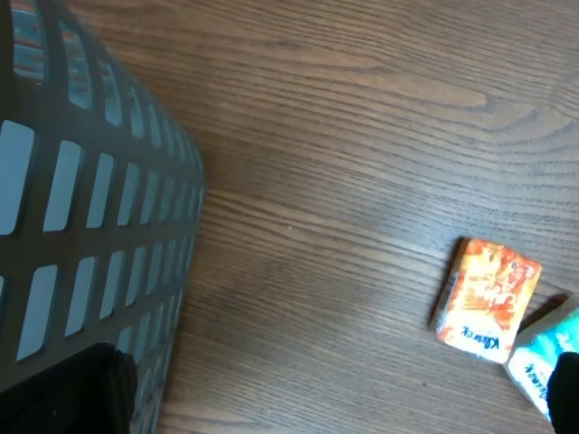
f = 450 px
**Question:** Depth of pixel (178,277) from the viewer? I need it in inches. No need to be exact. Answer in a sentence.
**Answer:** It's roughly 12 inches from the lens.

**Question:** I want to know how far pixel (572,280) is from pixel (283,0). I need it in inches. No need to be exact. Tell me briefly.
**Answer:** approx 12 inches

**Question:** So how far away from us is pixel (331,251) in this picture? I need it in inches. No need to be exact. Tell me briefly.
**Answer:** Roughly 13 inches from the viewpoint.

